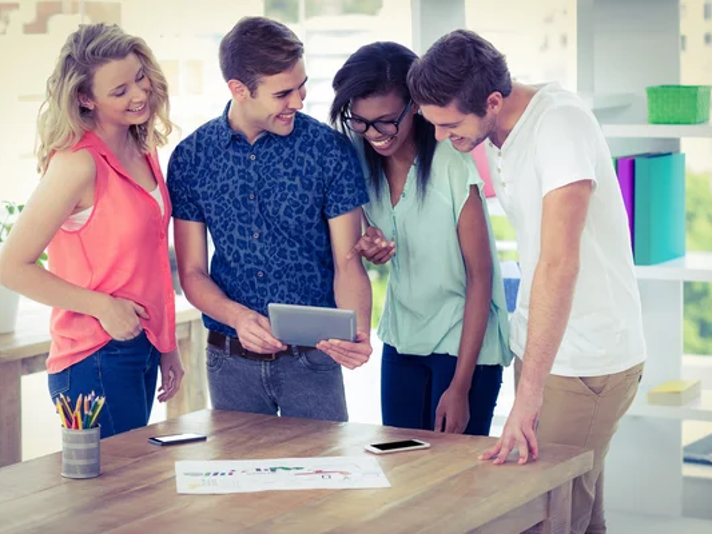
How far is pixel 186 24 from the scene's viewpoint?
5.29 m

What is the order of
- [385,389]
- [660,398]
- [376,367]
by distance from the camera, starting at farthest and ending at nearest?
[376,367] > [660,398] > [385,389]

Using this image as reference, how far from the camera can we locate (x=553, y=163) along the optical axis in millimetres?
2498

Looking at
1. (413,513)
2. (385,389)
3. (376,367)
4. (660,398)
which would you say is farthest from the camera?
(376,367)

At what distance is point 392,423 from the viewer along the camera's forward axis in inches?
123

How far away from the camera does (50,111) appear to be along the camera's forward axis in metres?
2.87

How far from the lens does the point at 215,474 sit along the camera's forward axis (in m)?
2.37

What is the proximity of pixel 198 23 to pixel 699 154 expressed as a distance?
2.47 m

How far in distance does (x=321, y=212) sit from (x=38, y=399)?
2.37 meters

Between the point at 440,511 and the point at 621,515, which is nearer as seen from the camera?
the point at 440,511

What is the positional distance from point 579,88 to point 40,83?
2057mm

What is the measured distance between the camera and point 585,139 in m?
2.53

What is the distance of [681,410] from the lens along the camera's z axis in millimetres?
3802

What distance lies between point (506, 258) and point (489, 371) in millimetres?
4590

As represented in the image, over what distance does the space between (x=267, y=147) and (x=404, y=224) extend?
1.18 ft

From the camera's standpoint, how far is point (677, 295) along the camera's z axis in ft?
13.1

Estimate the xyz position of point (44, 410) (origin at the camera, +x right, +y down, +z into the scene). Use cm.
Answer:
(-119, 55, 494)

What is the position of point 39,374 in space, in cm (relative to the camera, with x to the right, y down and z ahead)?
(-126, 43, 511)

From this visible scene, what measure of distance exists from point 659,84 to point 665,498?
4.28 ft

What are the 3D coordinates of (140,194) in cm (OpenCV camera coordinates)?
(-48, -16, 289)

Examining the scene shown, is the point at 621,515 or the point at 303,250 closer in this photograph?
the point at 303,250

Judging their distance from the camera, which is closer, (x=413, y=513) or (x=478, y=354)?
(x=413, y=513)

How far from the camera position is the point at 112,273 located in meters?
2.86
